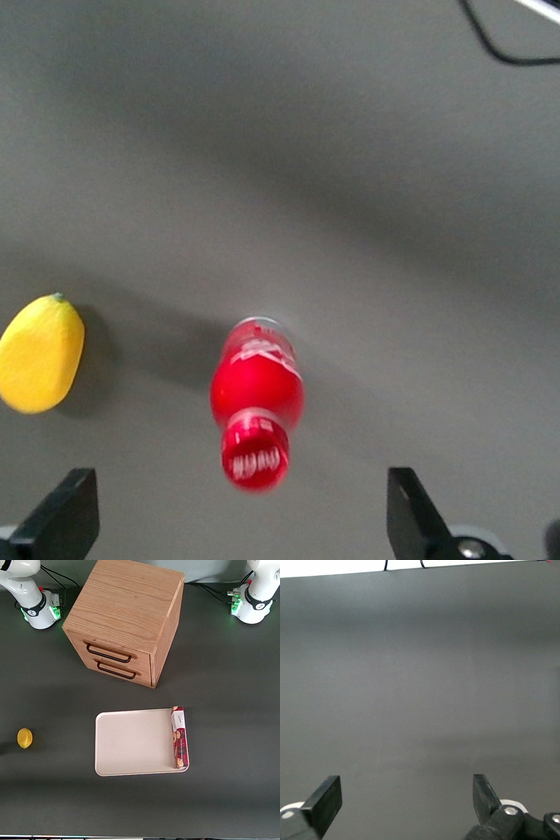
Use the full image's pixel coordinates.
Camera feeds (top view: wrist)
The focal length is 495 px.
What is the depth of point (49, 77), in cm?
33.1
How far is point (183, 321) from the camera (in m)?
0.358
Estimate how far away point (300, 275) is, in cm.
35.7
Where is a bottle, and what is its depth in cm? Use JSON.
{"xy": [256, 391], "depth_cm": 23.4}
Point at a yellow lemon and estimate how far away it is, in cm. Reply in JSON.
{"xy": [41, 355], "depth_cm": 31.8}
